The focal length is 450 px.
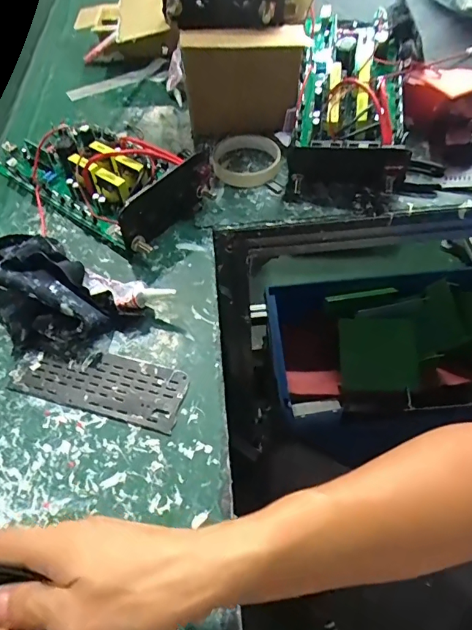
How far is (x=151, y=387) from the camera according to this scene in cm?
39.8

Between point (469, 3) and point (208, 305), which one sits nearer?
point (208, 305)

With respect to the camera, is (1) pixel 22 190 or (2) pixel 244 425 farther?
(2) pixel 244 425

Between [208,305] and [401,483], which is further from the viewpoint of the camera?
[208,305]

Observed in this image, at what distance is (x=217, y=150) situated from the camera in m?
0.571

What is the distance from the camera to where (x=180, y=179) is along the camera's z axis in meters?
0.486

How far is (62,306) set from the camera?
0.389m

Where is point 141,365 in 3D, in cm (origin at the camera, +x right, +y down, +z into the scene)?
(-8.6, 4.6, 40.9)

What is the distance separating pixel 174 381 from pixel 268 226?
0.214 m

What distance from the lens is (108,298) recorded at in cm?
42.6

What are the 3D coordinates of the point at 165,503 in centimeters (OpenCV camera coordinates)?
(-5.3, 14.3, 34.5)

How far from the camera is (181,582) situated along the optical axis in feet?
0.735

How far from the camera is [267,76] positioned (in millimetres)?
498

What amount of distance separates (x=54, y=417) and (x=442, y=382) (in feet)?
2.887

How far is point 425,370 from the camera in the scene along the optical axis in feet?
3.318

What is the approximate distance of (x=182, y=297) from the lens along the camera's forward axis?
45.6cm

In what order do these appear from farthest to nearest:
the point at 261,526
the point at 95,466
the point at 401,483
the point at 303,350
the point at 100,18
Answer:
the point at 303,350, the point at 100,18, the point at 95,466, the point at 401,483, the point at 261,526

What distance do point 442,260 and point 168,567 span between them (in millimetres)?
1381

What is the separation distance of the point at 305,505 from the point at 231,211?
34.6cm

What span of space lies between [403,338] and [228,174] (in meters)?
0.650

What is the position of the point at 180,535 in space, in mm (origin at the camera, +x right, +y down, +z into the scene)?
(-30, 118, 245)

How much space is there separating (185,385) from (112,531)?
167 millimetres

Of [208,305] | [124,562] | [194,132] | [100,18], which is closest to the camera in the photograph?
[124,562]
